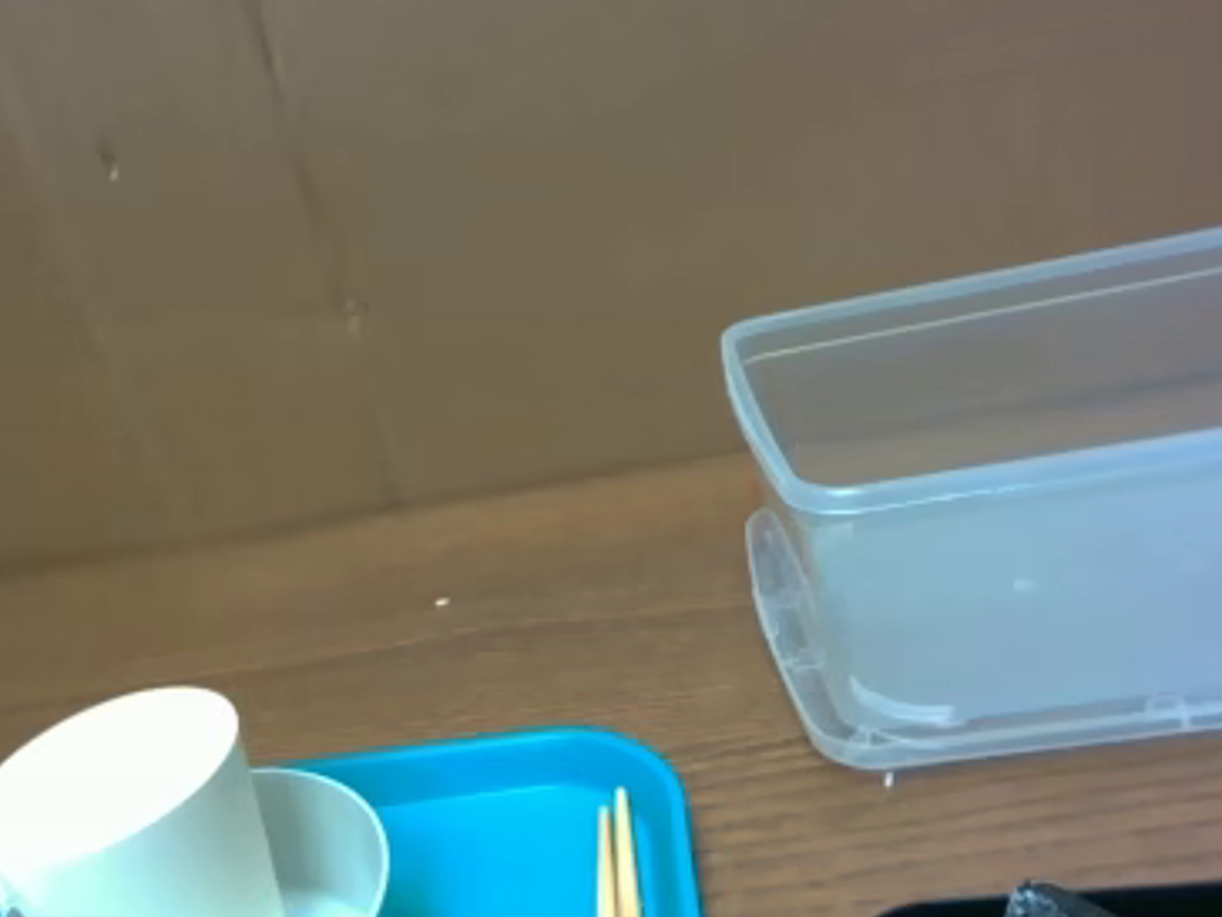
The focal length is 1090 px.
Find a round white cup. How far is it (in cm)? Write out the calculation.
Pixel: (122, 841)
Endpoints: (17, 906), (268, 844)
Span in pixels = sqrt((268 - 17)**2 + (906 - 844)**2) = 259 px
Real span ~ 6.7 cm
Depth = focal length * real span / span in pixels = 1090 * 6.7 / 259 = 28.2 cm
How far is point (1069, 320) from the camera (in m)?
0.456
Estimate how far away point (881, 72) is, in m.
0.522
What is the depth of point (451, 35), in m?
0.533
